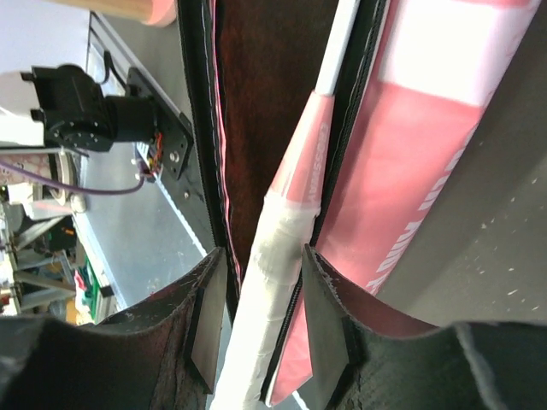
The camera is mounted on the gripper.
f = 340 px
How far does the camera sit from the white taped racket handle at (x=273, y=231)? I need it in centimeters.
I'd estimate 14.5 centimeters.
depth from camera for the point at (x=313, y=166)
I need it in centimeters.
Estimated at 13.4 centimeters.
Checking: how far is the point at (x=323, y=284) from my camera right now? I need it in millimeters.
The camera is 99 millimeters from the point at (x=323, y=284).
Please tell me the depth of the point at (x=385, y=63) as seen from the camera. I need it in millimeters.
Around 130 millimeters.
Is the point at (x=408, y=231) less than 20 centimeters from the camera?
Yes
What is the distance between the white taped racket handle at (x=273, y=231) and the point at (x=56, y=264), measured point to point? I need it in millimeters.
About 4177 millimeters.
